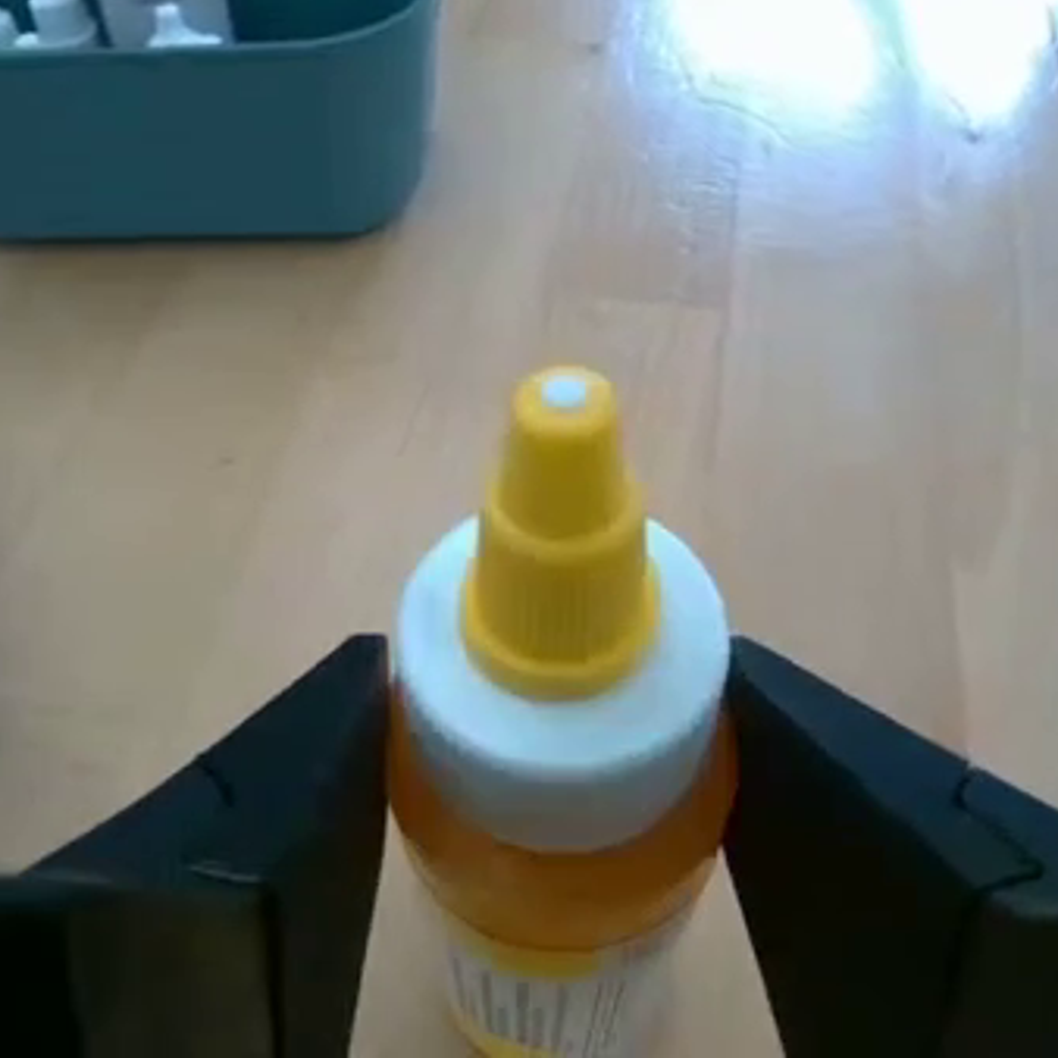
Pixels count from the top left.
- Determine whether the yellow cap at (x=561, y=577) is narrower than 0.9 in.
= yep
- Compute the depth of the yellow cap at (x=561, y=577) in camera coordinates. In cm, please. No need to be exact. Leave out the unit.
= 8
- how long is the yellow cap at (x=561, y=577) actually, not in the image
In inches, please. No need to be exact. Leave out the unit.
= 1
